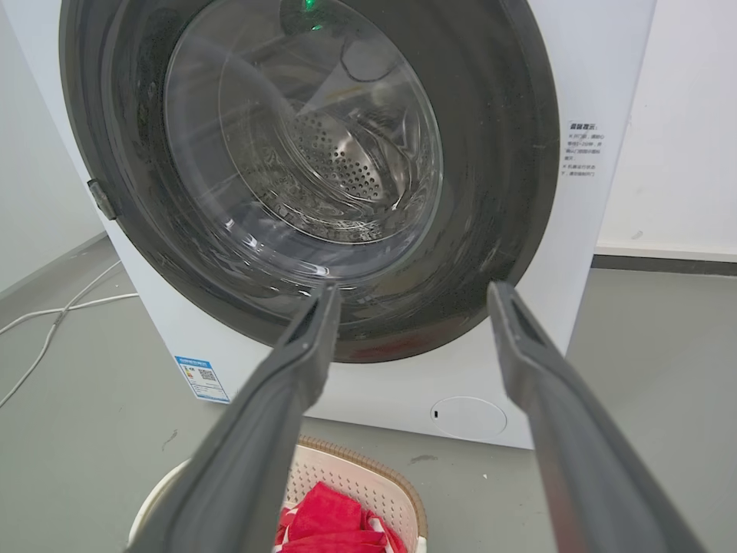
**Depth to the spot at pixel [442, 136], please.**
Somewhere near 33.7 cm.

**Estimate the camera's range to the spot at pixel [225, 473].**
Roughly 6.9 cm.

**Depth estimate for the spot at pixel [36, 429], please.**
It's roughly 79.6 cm from the lens.

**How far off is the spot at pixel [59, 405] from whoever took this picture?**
The spot at pixel [59, 405] sits about 84.7 cm away.

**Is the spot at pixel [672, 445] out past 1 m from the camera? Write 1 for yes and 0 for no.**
0

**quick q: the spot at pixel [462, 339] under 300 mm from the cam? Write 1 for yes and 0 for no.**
0

